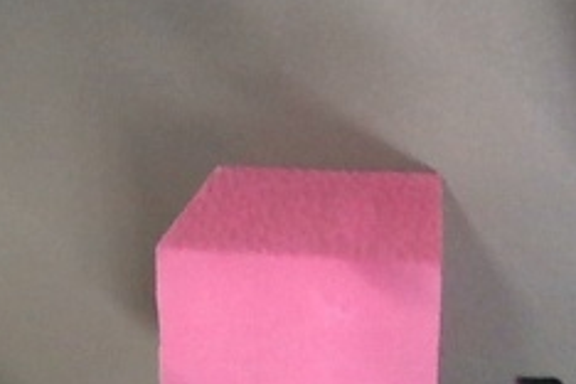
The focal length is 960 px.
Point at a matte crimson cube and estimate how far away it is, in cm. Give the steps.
Location: (299, 274)
Edges: (160, 337), (436, 346)
Size in the image = sqrt((436 - 160)^2 + (346 - 337)^2) = 276 px
Real size ≈ 5.9 cm
Depth = focal length * real size / size in the image = 960 * 5.9 / 276 = 20.5 cm
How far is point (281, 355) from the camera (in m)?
0.202
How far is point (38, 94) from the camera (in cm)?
26.4
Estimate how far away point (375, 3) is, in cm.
24.6
